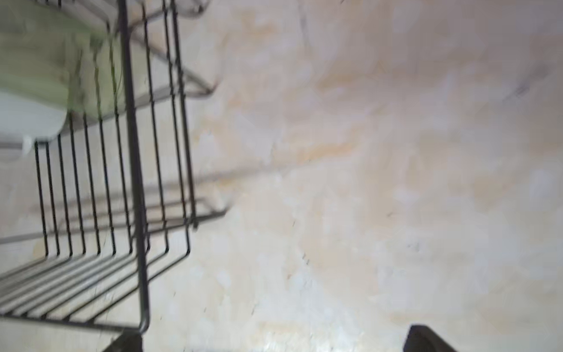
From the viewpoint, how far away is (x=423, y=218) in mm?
207

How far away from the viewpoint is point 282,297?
0.811ft

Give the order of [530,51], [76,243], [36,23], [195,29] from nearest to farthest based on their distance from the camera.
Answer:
1. [530,51]
2. [36,23]
3. [195,29]
4. [76,243]

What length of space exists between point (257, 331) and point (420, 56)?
0.25 metres

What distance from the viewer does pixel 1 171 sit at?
43.1 cm

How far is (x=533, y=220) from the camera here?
0.601ft

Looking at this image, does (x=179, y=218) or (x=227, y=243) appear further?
(x=179, y=218)

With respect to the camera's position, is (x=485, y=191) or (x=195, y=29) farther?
(x=195, y=29)

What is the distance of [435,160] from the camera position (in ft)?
0.67

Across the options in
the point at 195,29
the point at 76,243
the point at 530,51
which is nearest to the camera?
the point at 530,51

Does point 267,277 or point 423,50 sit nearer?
point 423,50

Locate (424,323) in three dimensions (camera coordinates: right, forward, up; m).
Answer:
(0.102, 0.205, -0.099)

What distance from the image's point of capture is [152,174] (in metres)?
0.31

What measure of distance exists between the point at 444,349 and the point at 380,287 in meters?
0.14

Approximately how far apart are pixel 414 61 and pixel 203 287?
10.15 inches

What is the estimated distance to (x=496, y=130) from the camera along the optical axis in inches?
7.57

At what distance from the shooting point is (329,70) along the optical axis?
9.29 inches

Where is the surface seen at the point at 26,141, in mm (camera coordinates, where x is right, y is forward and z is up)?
(-292, 323, 36)

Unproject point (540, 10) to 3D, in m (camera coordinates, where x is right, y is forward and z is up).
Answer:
(0.159, 0.185, 0.095)

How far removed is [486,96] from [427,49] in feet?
0.16

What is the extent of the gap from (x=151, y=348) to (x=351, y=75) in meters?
0.33

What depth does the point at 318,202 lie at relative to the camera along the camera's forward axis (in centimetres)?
23.6

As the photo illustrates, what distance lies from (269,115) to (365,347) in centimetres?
19.3
